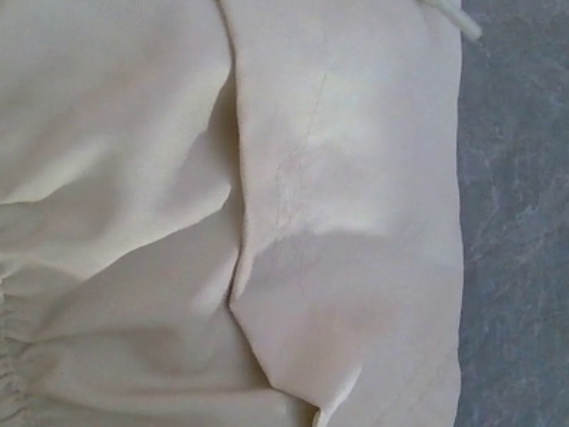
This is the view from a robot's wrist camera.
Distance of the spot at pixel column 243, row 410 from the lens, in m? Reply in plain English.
The spot at pixel column 243, row 410 has a depth from the camera of 0.11 m.
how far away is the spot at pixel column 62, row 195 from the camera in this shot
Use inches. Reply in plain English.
In this image, the depth of the spot at pixel column 62, row 195 is roughly 4 in.
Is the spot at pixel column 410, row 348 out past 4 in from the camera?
Yes.
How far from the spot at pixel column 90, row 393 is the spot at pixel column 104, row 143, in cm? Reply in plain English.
The distance of the spot at pixel column 104, row 143 from the spot at pixel column 90, row 393 is about 5 cm.
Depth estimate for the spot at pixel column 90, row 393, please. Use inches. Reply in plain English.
The distance from the camera to the spot at pixel column 90, row 393 is 4 in.
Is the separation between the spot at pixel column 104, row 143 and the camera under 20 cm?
Yes.
